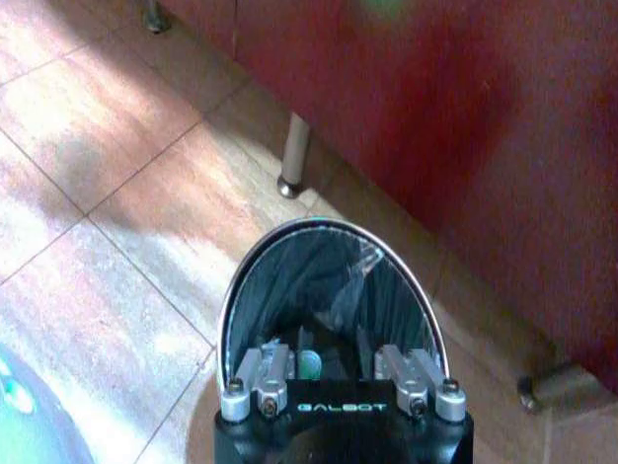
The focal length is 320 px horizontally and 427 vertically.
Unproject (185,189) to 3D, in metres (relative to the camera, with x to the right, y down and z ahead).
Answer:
(-0.277, -0.072, 0.722)

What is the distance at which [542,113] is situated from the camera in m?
0.372

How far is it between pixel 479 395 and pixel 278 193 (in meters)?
0.541

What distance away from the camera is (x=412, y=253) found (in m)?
0.758

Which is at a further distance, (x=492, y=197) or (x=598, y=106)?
(x=492, y=197)

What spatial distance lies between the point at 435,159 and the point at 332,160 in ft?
1.260

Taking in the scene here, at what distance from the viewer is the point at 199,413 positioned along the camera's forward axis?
54.4 cm

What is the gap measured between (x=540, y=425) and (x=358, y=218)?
0.495m

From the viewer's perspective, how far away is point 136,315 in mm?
591

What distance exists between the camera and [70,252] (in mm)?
610

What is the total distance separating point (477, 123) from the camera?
1.372 feet

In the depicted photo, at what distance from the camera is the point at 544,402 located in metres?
0.621

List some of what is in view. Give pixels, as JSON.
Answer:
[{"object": "trash bin", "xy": [292, 281]}]

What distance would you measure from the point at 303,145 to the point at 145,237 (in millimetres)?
353

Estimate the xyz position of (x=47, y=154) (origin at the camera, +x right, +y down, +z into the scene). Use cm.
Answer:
(-55.3, -12.3, 68.6)

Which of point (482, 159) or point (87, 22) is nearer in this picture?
point (482, 159)

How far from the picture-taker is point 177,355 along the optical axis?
22.91 inches

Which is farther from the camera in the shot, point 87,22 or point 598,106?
point 87,22
